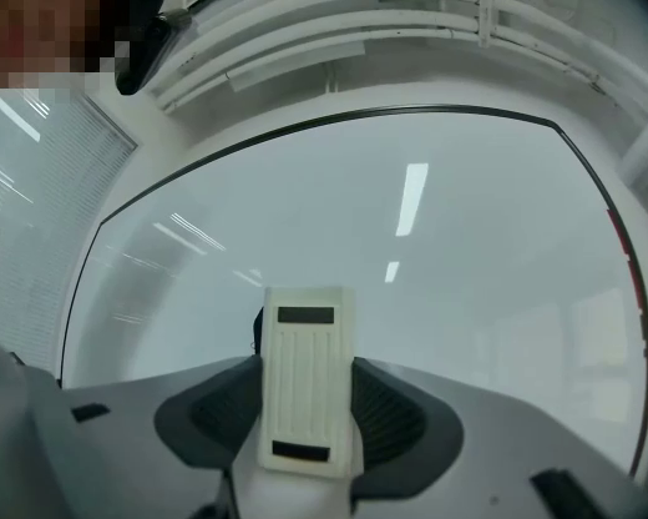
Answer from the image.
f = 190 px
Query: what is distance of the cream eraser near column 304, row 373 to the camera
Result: Approximately 0.086 m.
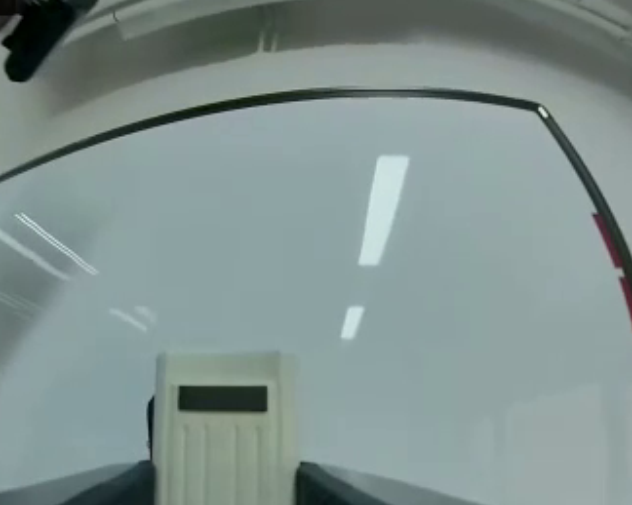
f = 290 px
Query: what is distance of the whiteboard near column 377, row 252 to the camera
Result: Approximately 0.233 m.
